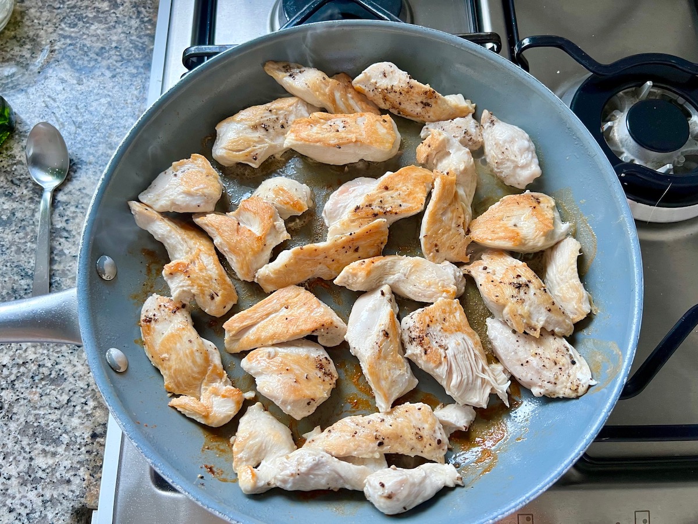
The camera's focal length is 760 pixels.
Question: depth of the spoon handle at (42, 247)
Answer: 53.9cm

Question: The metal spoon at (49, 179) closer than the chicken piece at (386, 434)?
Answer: No

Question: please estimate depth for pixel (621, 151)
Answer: 52.4cm

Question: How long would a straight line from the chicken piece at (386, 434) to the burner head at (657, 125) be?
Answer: 27.8cm

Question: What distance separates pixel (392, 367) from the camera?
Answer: 49.0cm

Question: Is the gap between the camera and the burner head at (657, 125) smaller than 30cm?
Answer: No

